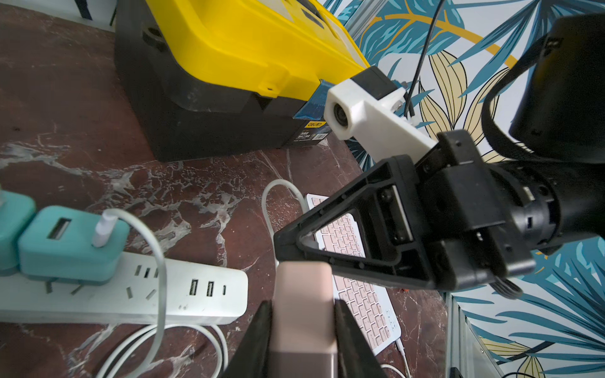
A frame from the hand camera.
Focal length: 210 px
1. How far are the point at (x=298, y=226) and the white power strip at pixel (x=131, y=294) from each other in centimetres? Roughly is fine. Spell it out.
Fourteen centimetres.
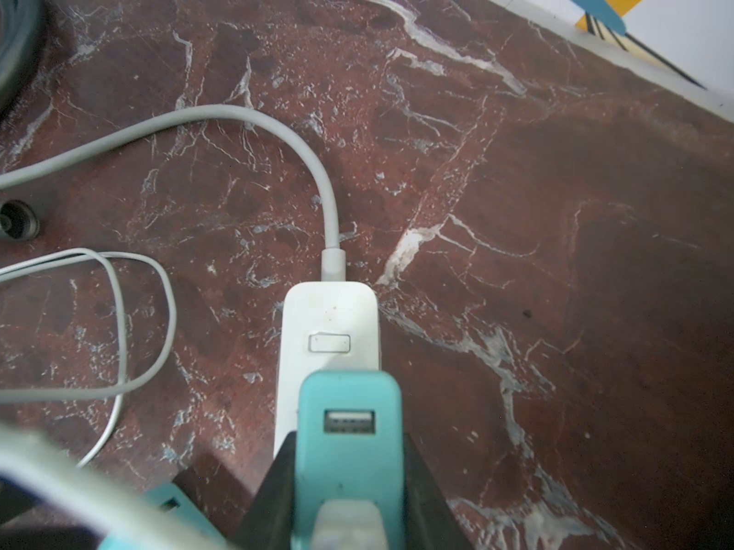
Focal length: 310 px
2. How far are the point at (x=266, y=142) and the teal cube charger at pixel (x=351, y=391) from each other in centimetres? Roughly is fine. Spell it out.
Sixteen centimetres.
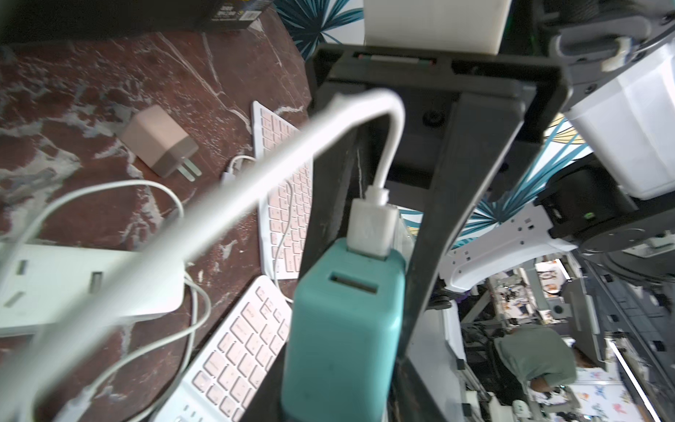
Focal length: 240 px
3. How far are the pink charger at pixel (x=159, y=140) and the white USB plug at pixel (x=369, y=228) from each other in centimetres? Roughly is fine. Spell it out.
Twenty-one centimetres.
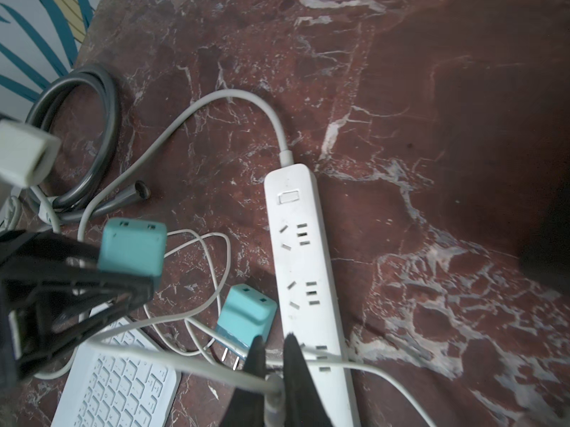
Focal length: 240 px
4. How far are the point at (x=446, y=255) and the point at (x=509, y=130) from each other in centimetres? Roughly is fine. Spell it out.
Nine centimetres.
